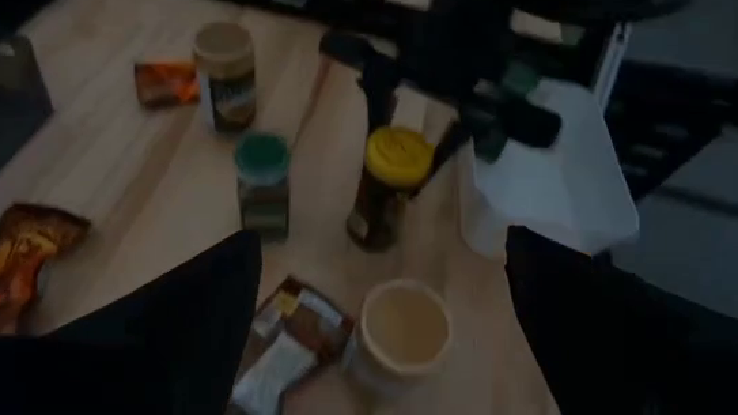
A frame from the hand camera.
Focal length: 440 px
The tan-lidded jar at [222, 42] is approximately 2.1 inches in width.
Physically, the tan-lidded jar at [222, 42] is about 4.3 inches in length.
In camera coordinates, the yellow-lidded jar at [400, 151] has a depth of 12.5 inches.
Of the two, the brown packet at [301, 327] and the tan-lidded jar at [222, 42], the one nearest the camera is the brown packet.
